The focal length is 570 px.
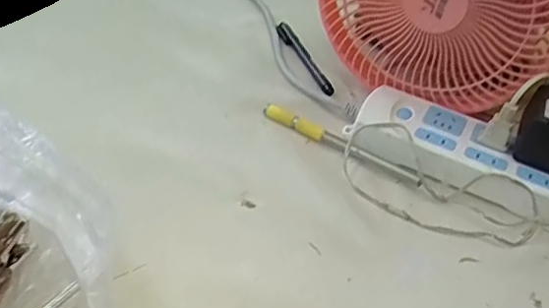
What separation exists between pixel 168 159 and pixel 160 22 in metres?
0.238

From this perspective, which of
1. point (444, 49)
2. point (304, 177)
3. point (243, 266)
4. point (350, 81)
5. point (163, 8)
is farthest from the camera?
point (163, 8)

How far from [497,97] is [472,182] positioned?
94 mm

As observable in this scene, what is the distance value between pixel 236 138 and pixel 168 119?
0.068m

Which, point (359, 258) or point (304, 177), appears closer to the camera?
point (359, 258)

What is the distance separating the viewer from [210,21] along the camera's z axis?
2.097ft

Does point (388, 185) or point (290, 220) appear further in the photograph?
point (388, 185)

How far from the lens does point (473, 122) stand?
19.76 inches

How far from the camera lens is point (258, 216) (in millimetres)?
406

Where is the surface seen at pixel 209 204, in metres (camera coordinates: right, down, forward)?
(-0.047, 0.036, 0.408)

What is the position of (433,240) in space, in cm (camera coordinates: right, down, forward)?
(11.6, 6.3, 41.4)

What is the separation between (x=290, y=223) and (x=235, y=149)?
9.0cm

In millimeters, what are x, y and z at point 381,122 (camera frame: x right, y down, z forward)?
(89, -26, 476)

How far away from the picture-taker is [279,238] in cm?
39.6

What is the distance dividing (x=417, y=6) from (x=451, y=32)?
38 millimetres

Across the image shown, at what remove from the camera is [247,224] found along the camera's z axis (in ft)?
1.306

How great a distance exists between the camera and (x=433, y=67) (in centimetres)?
51.6

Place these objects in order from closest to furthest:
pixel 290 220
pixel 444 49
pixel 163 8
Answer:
pixel 290 220
pixel 444 49
pixel 163 8

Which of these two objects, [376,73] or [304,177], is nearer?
[304,177]

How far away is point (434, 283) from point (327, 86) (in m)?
0.231

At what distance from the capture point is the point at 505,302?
380mm

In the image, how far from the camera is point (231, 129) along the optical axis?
1.602ft

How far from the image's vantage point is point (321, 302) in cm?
35.5
